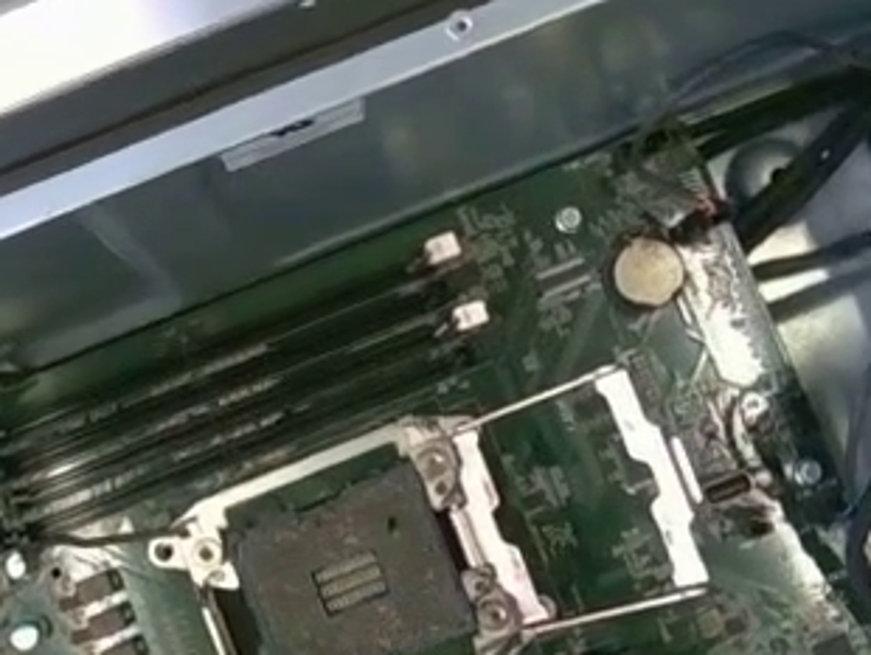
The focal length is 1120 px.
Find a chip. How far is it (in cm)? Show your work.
Location: (349, 580)
Opposite edges: (254, 629), (451, 553)
Apparent size = sqrt((451 - 254)**2 + (629 - 553)**2) = 211 px
True size ~ 6.0 cm
Depth = focal length * true size / apparent size = 1120 * 6.0 / 211 = 31.8 cm
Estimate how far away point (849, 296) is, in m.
0.34
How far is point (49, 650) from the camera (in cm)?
32.2
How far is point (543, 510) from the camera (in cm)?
32.3
